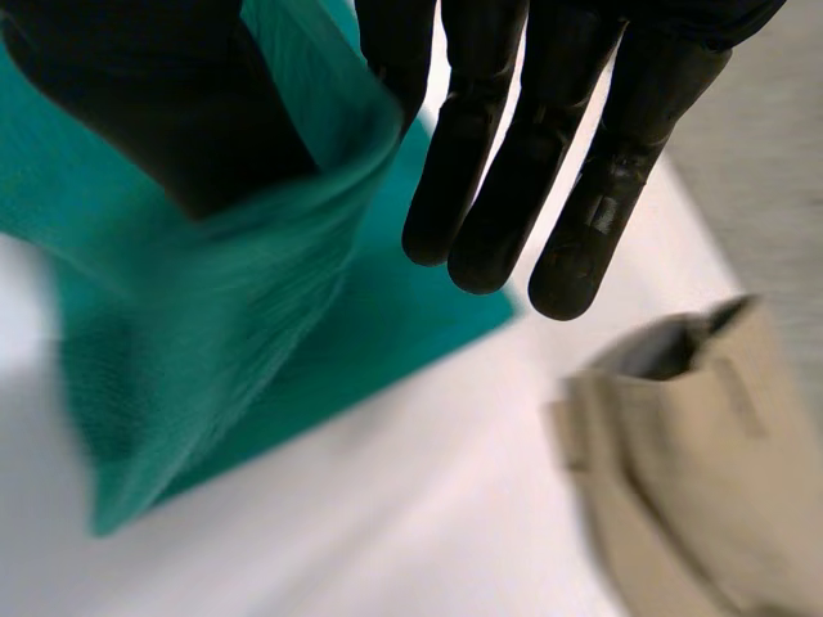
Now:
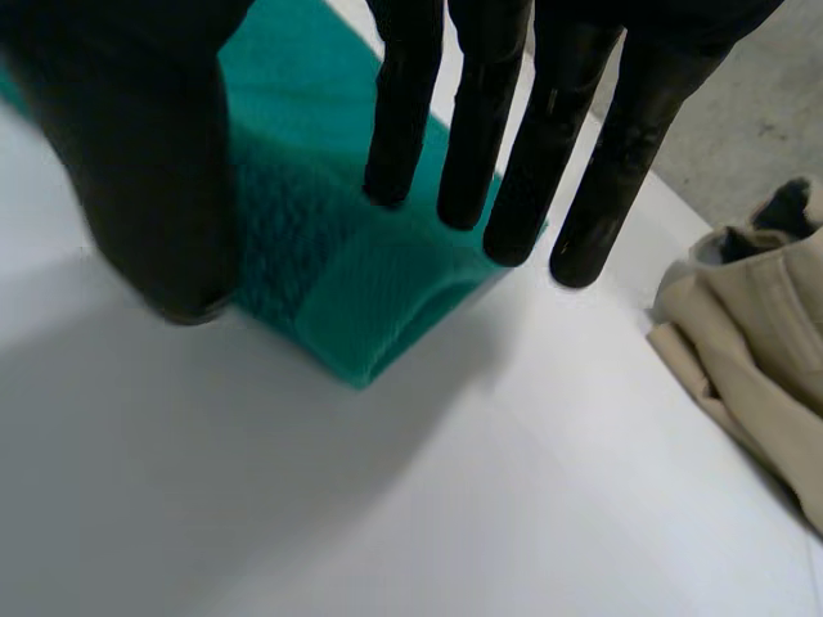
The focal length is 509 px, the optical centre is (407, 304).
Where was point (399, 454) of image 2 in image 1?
[263, 478]
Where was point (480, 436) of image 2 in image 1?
[334, 473]
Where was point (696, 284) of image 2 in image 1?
[598, 379]
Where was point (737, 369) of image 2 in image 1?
[601, 458]
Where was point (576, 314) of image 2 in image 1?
[482, 380]
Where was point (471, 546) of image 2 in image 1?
[292, 547]
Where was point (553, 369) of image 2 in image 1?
[429, 428]
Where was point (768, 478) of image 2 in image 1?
[601, 544]
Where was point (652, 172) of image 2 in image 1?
[693, 213]
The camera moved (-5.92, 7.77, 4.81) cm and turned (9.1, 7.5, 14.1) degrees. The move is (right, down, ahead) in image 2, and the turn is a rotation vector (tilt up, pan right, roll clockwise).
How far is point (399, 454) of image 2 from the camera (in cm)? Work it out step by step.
Same point in image 1: (263, 478)
Lens distortion: small
With the camera's turn undone = (263, 478) rotated by (-9.1, -7.5, -14.1) degrees = (238, 627)
Disparity in y = 627 − 454 = 173 px
Pixels from centre = 627 − 304 = 323 px
Depth = (focal length × move down − pixels from centre × move ahead) ÷ disparity = (509 × 7.77 − 323 × 4.81) ÷ 173 = (3954.93 − 1553.63) ÷ 173 = 2401.3 ÷ 173 = 13.9 cm
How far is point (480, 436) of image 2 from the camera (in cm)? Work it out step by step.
Same point in image 1: (334, 473)
Lens distortion: small
With the camera's turn undone = (334, 473) rotated by (-9.1, -7.5, -14.1) degrees = (316, 596)
Disparity in x = 316 − 480 = -164 px
Pixels from centre = 316 − 407 = -91 px
Depth = (focal length × move right − pixels from centre × move ahead) ÷ disparity = (509 × (-5.92) − (-91) × 4.81) ÷ (-164) = (-3013.28 − (-437.71)) ÷ (-164) = -2575.57 ÷ (-164) = 15.7 cm
